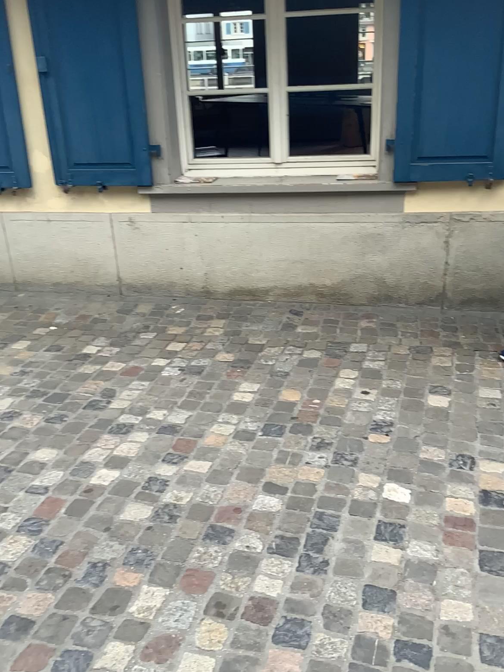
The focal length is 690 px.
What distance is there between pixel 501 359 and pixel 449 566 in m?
1.50

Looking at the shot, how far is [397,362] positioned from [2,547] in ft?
6.24

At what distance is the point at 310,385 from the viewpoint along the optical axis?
10.00 feet

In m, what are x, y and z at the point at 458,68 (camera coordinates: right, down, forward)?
(1.00, -1.30, 3.38)

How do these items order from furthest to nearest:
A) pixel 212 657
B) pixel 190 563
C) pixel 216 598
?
1. pixel 190 563
2. pixel 216 598
3. pixel 212 657

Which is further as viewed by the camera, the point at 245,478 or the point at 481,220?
the point at 481,220

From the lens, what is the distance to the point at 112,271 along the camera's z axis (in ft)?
13.7

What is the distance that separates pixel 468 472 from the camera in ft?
7.88

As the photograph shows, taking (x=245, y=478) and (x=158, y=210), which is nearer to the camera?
(x=245, y=478)

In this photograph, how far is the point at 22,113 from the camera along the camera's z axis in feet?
12.6

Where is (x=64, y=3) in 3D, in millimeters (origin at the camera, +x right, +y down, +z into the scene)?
(-973, -1722, 3631)

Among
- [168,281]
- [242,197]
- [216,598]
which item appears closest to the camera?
[216,598]

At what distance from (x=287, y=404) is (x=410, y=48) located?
187cm

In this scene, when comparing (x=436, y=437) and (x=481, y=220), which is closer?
(x=436, y=437)

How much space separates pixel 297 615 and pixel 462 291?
2457mm

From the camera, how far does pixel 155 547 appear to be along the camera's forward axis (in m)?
2.10

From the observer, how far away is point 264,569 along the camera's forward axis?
1994 mm

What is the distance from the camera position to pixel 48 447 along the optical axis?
2.65 metres

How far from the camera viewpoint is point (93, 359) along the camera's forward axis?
11.1 ft

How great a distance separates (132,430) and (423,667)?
4.85 feet

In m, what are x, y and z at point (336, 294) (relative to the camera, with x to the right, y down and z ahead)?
(0.48, -0.24, 3.97)

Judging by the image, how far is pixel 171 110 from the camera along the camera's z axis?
3.85m

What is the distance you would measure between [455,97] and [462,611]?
8.35ft
